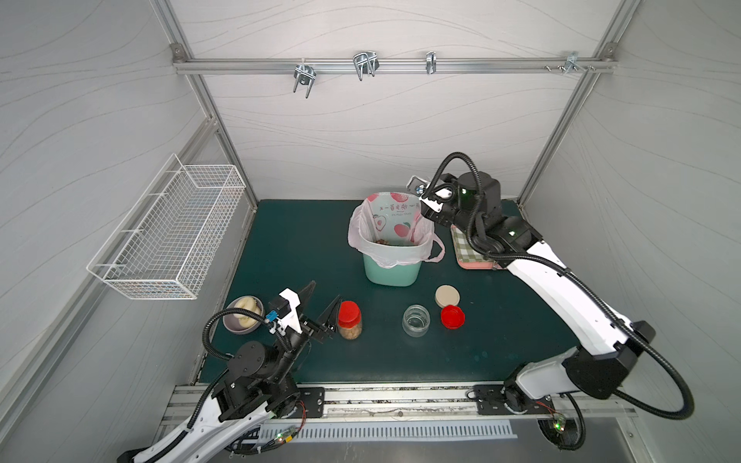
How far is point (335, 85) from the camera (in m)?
0.884
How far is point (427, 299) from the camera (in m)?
0.960
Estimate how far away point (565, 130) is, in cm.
98.9
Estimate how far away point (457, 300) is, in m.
0.924
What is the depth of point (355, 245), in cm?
85.9
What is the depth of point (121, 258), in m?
0.580
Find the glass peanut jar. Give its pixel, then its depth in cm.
(416, 318), 90.4 cm
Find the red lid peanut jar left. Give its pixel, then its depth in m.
(349, 320), 0.770 m
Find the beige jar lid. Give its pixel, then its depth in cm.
(446, 294), 94.2 cm
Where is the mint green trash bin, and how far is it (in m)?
(406, 274), 0.933 m
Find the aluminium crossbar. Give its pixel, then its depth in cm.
(543, 65), 81.3 cm
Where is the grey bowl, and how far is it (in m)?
(232, 323), 0.854 m
